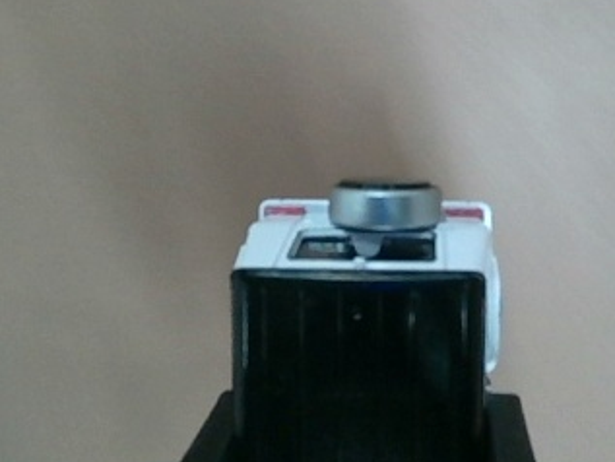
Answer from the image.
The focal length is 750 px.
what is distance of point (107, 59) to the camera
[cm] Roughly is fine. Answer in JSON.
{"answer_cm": 27}

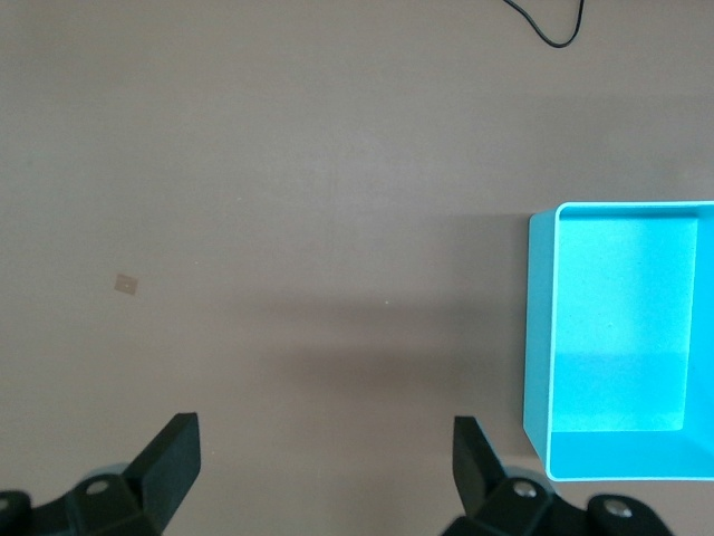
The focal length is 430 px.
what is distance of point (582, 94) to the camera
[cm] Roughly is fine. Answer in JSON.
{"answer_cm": 55}

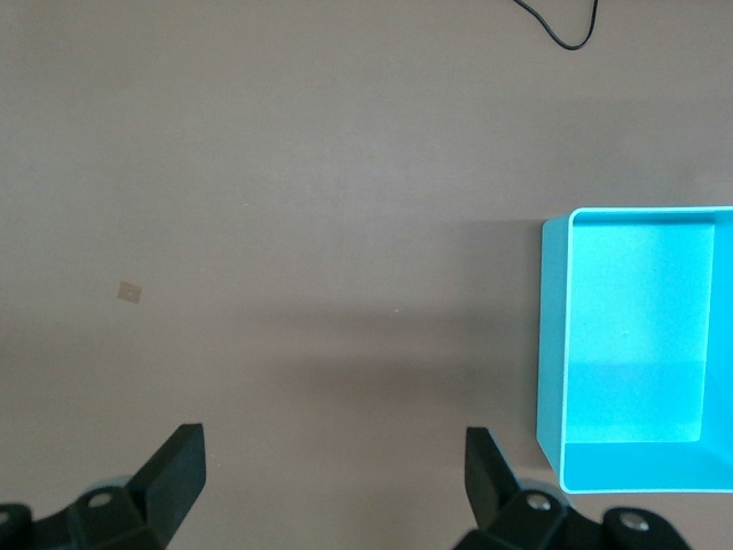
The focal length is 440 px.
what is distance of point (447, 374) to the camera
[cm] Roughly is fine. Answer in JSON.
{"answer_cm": 59}

